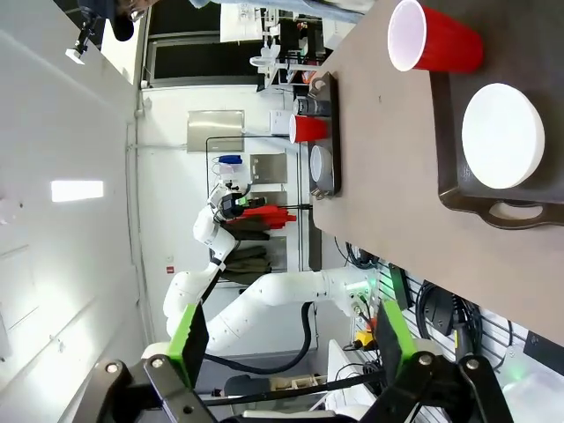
- Camera-to-spot at (161,322) range in cm? Leave out the unit.
= 439
- When you look at this picture and think about how far things are from the camera, which would you say is nearer, the spot at (350,153) or the spot at (496,270)?
= spot at (496,270)
- What's the z-distance of the spot at (427,59) from the camera in cm? Leave out the unit.
= 32
- Distance of the spot at (162,281) from the lens in cm? Leave out the unit.
= 429
- Distance between the spot at (427,59) and the spot at (496,270) please
Measure in cm. Leave out the unit.
= 28
- Estimate the distance from the camera to the spot at (134,192). Measure in cm. Leave out the unit.
= 391
- How far does the spot at (161,322) sit from the spot at (134,192) in cm? Leave out the unit.
= 198
- Check whether the distance from the camera to the spot at (200,84) exceeds 490 centimetres. Reply YES or NO.
= NO
